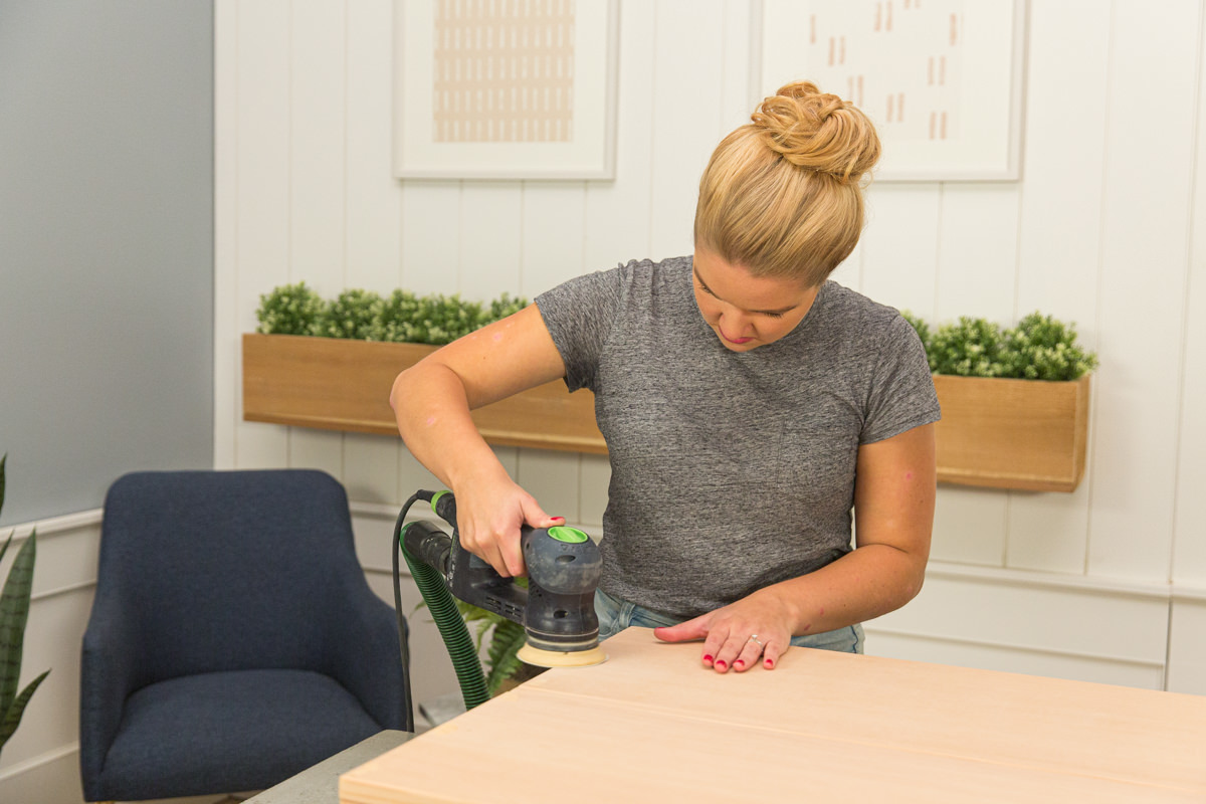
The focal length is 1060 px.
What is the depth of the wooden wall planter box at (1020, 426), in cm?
199.9
